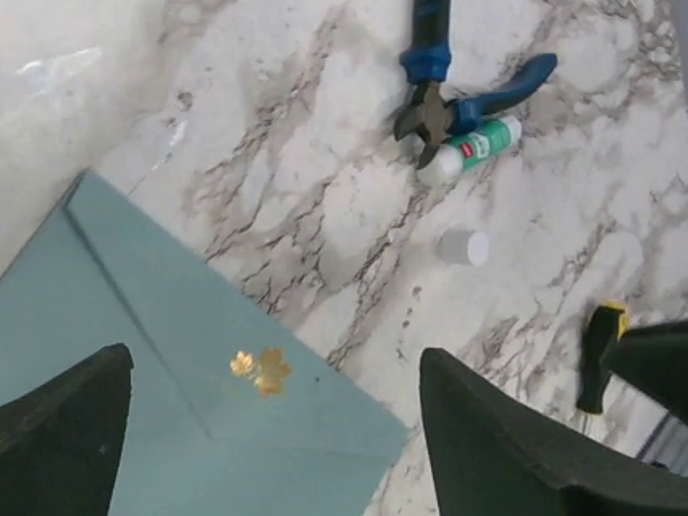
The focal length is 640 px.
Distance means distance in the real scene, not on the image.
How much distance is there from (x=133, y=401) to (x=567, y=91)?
359 millimetres

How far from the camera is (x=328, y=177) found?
31.3 cm

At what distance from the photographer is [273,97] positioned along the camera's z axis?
28.9 centimetres

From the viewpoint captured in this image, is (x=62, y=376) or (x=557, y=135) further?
(x=557, y=135)

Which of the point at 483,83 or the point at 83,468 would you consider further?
the point at 483,83

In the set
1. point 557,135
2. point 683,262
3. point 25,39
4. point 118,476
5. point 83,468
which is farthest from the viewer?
point 683,262

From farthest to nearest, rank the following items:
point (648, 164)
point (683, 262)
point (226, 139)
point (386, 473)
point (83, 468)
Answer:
point (683, 262)
point (648, 164)
point (386, 473)
point (226, 139)
point (83, 468)

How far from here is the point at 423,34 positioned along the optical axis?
0.335 meters

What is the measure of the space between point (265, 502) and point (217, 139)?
169mm

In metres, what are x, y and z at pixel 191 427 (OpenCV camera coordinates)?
(-0.066, 0.073, 0.267)

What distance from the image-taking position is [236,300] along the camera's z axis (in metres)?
0.280

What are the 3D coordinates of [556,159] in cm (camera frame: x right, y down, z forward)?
(14.6, -6.8, 44.8)

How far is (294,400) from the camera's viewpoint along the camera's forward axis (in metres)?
0.302

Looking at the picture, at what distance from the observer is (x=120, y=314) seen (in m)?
0.245

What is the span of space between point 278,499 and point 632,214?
37.8 centimetres

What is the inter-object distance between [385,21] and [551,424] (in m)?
0.278

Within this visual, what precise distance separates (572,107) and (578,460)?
418mm

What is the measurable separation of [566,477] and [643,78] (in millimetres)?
527

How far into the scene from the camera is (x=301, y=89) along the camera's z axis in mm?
300

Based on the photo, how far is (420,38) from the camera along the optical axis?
1.103 feet

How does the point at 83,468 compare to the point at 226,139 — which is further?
the point at 226,139

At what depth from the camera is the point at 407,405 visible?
1.178 feet

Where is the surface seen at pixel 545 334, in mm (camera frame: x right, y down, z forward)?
(140, 53, 449)
